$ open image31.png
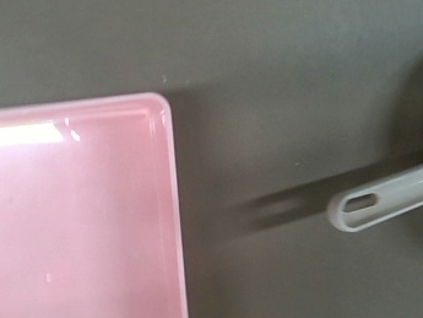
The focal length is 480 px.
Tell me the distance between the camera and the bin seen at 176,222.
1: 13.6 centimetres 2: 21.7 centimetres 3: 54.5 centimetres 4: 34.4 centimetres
4

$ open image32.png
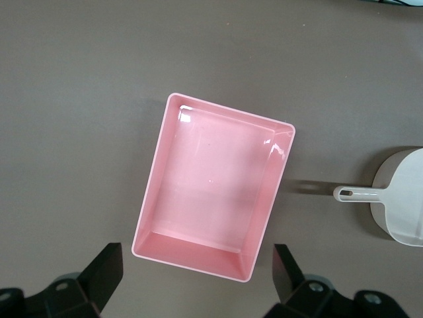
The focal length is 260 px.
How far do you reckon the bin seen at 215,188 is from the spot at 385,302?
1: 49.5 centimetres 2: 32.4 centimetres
1

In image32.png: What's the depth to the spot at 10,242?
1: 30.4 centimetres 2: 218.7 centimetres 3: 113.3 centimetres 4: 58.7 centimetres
4

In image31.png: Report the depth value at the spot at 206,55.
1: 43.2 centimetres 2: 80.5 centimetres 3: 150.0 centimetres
1

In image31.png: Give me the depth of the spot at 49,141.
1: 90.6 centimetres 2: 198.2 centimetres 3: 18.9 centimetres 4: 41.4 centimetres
4

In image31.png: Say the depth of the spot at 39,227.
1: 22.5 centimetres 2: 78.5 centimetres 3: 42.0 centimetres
3

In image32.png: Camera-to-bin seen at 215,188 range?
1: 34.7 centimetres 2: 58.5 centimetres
2

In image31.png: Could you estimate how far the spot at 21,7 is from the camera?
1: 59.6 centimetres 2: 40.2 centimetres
2

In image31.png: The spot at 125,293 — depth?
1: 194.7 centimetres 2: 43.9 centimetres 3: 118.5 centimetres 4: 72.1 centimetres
2

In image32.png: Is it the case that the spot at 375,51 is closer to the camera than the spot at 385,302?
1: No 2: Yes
1

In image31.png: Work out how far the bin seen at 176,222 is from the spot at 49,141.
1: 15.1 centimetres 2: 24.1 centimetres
1

